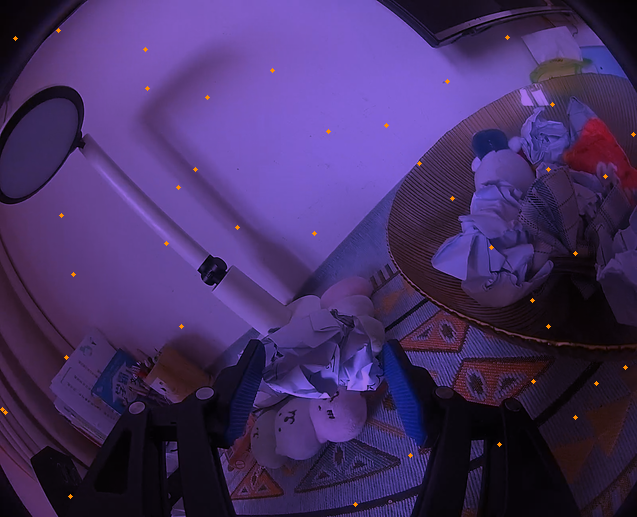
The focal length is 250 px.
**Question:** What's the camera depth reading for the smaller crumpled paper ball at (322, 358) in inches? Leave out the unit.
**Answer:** 4.3

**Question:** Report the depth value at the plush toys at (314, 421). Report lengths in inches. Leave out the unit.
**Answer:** 5.8

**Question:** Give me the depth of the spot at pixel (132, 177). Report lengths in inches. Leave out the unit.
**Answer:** 11.5

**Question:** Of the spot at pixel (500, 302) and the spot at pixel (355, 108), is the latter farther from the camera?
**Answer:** Yep.

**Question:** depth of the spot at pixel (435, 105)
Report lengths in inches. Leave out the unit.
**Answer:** 10.3

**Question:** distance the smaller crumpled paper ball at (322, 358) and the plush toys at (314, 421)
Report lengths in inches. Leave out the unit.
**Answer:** 2.9

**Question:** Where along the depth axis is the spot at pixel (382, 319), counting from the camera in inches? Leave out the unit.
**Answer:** 8.7

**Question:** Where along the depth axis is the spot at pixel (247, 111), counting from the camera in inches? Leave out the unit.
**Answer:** 10.6

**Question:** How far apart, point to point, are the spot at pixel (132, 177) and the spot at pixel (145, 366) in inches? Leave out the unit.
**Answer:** 14.0

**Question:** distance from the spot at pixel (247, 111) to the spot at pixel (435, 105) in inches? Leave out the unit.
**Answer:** 10.2

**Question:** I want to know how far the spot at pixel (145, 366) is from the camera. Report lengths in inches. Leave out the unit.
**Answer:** 14.8

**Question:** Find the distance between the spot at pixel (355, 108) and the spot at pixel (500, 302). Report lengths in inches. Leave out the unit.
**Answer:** 11.5

